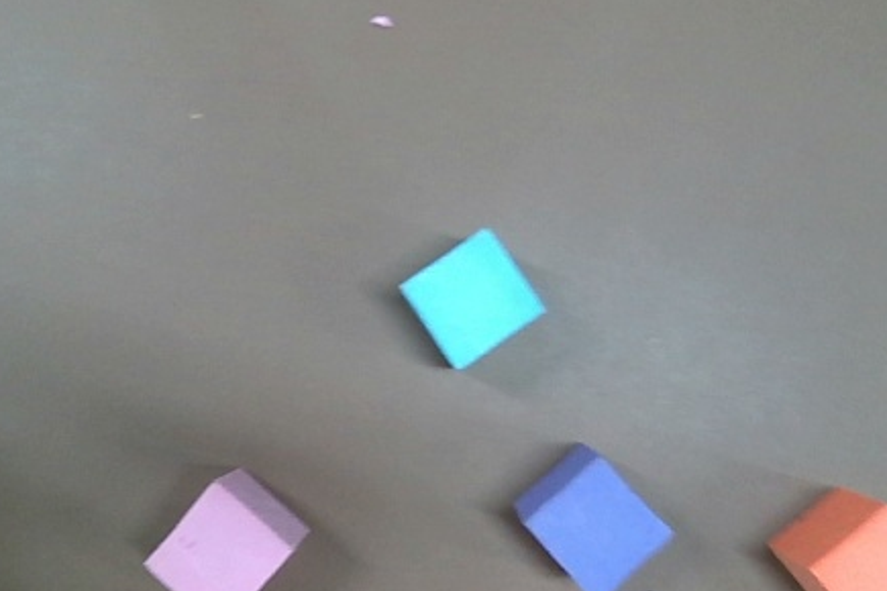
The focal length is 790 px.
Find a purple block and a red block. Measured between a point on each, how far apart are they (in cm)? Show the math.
Purple block: at (237, 532), depth: about 44.4 cm
Red block: at (853, 553), depth: about 43.8 cm
Offset in the image plane: about 34.5 cm
Depth offset = 44.4 - 43.8 = 0.6 cm
Total distance = sqrt(offset in the image plane^2 + depth offset^2) = sqrt(34.5^2 + 0.6^2) = 34.5 cm
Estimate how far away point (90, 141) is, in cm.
51.6
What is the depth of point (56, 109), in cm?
51.7
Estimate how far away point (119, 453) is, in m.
0.505
